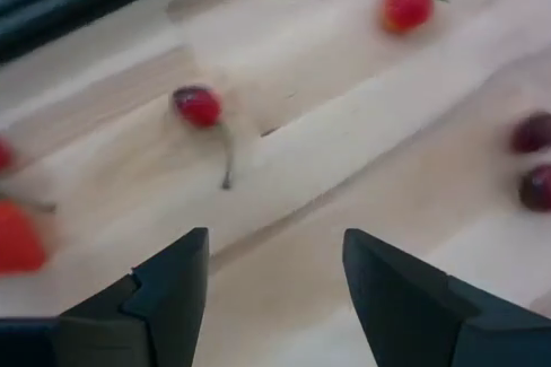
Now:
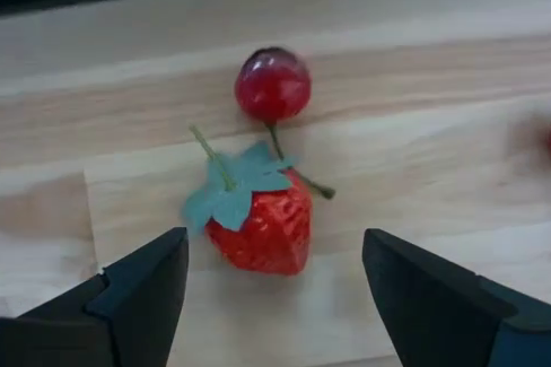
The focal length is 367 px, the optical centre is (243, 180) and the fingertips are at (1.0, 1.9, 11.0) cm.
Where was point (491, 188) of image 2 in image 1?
[160, 160]
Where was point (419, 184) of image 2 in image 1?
[112, 176]
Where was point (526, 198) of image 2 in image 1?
[187, 158]
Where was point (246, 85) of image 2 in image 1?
out of view
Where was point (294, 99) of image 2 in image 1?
out of view
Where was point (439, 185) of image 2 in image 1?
[126, 172]
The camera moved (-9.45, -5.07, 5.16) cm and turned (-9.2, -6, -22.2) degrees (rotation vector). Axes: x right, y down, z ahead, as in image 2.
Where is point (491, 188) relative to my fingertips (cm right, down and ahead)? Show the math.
Same point in image 1: (160, 160)
Lens distortion: small
With the camera's turn undone = (160, 160) rotated by (9.2, 6, 22.2) degrees = (222, 79)
Shift in x = 222 − 491 = -269 px
Pixels from centre = 222 − 243 = -21 px
Depth = (focal length × move right − pixels from centre × move ahead) ÷ shift = (367 × (-9.45) − (-21) × 5.16) ÷ (-269) = (-3468.15 − (-108.36)) ÷ (-269) = -3359.79 ÷ (-269) = 12.5 cm
Right of the camera ≈ 8.6 cm
Down from the camera ≈ 0.3 cm
Offset = (right, down, depth) − fingertips = (8.6, 0.3, 12.5) − (1.0, 1.9, 11.0) = (7.6, -1.6, 1.5) cm
Between the fingers? no
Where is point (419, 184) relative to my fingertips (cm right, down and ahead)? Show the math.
Same point in image 1: (112, 176)
Lens distortion: small
With the camera's turn undone = (112, 176) rotated by (9.2, 6, 22.2) degrees = (173, 77)
Shift in x = 173 − 419 = -246 px
Pixels from centre = 173 − 243 = -70 px
Depth = (focal length × move right − pixels from centre × move ahead) ÷ shift = (367 × (-9.45) − (-70) × 5.16) ÷ (-246) = (-3468.15 − (-361.2)) ÷ (-246) = -3106.95 ÷ (-246) = 12.6 cm
Right of the camera = (x − centre x) × depth ÷ focal length = (419 − 243) × 12.6 ÷ 367 = 6.0 cm
Down from the camera = (y − centre y) × depth ÷ focal length = (184 − 180) × 12.6 ÷ 367 = 0.1 cm
Offset = (right, down, depth) − fingertips = (6.0, 0.1, 12.6) − (1.0, 1.9, 11.0) = (5.0, -1.8, 1.6) cm
Between the fingers? no
